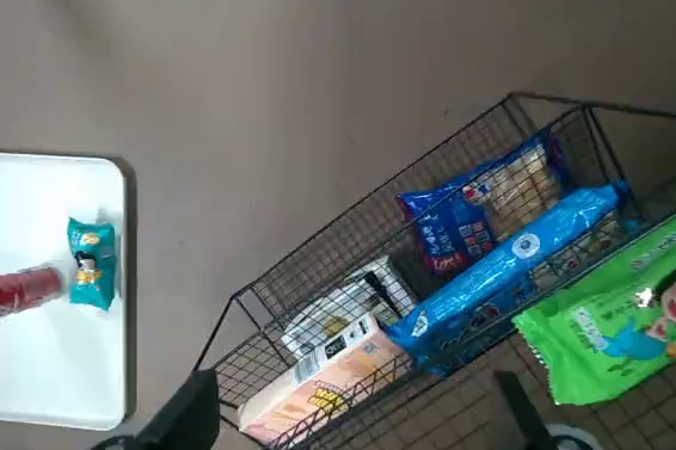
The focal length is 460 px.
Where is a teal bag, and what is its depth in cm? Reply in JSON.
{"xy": [91, 240], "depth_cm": 58.7}
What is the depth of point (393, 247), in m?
0.581
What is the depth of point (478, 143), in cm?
55.7
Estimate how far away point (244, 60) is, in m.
0.581
